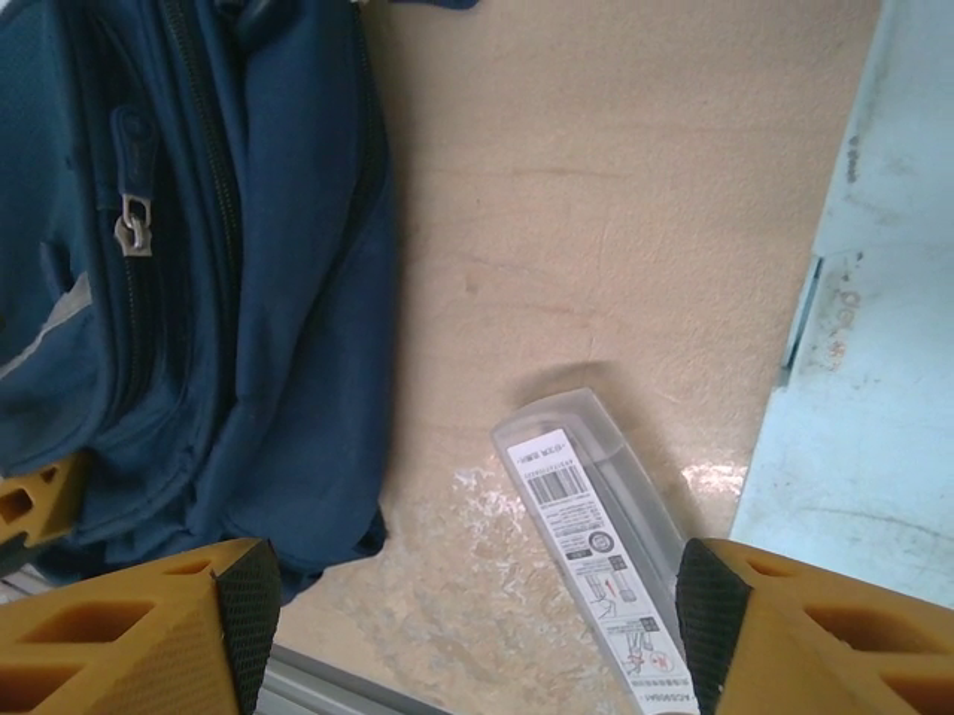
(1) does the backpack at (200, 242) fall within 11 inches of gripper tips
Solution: yep
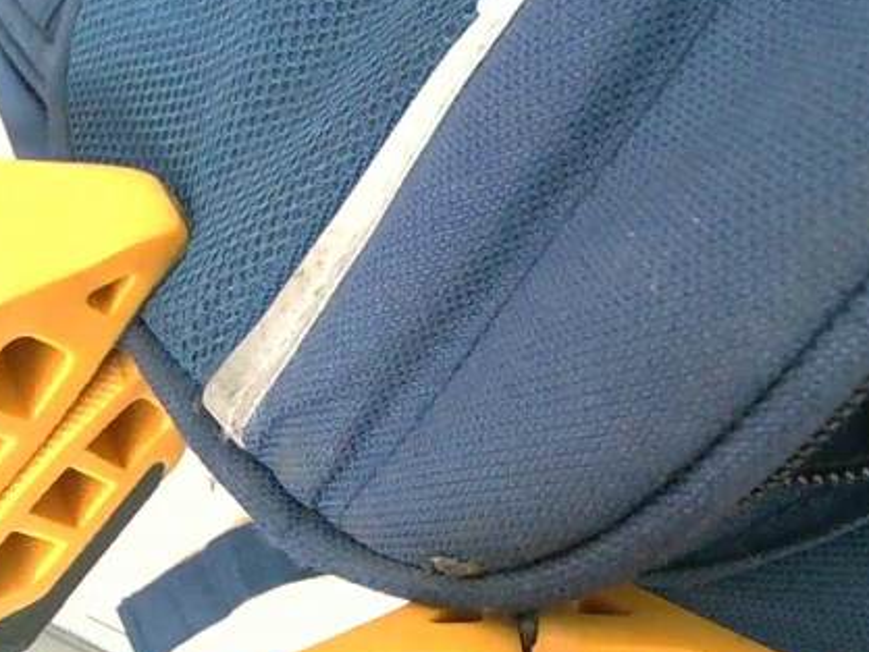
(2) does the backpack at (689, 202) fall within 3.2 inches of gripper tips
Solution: yep
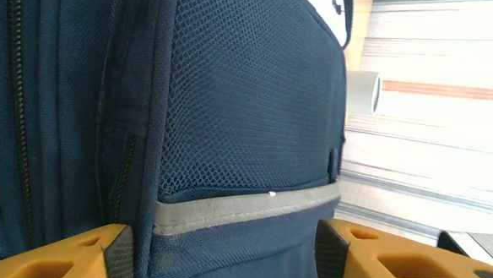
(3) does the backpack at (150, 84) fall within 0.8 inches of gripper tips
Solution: nope
